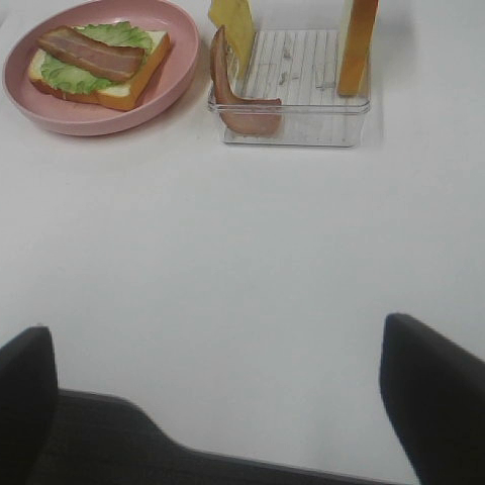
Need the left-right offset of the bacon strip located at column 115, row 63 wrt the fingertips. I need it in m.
Left 0.085 m
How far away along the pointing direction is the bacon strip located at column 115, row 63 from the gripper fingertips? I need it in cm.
42.2 cm
